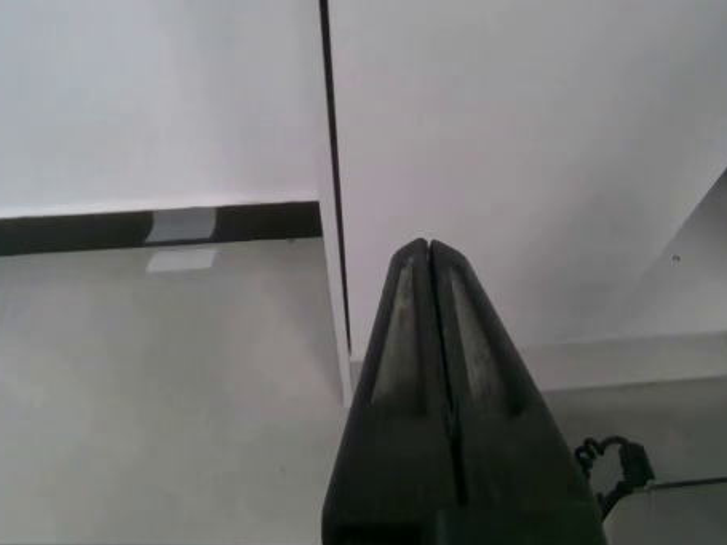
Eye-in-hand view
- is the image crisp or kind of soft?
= a bit soft and grainy
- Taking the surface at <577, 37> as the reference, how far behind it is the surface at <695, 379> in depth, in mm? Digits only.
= 325
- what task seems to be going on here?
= unclear, the gripper isn't visibly handling anything
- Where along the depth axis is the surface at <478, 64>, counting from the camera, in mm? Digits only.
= 221
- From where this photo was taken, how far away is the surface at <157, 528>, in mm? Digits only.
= 457
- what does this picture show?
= a dark two-fingered gripper points at plain white panels above a pale grey surface, with a black coiled cable at the lower right.
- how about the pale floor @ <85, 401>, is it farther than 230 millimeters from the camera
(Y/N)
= Y
